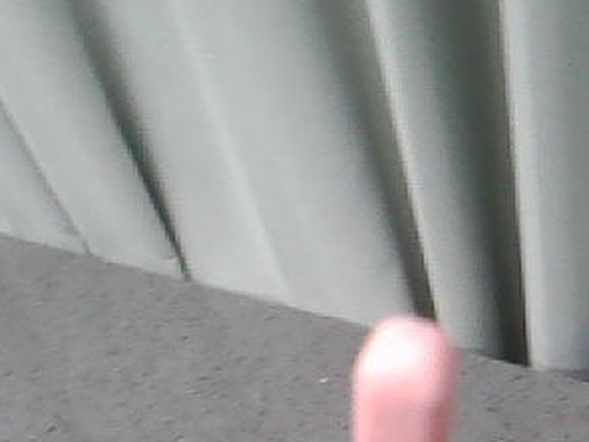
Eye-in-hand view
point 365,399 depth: 2.9 inches
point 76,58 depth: 26.1 inches
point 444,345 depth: 3.0 inches
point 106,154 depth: 27.5 inches
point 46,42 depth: 25.7 inches
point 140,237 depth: 29.0 inches
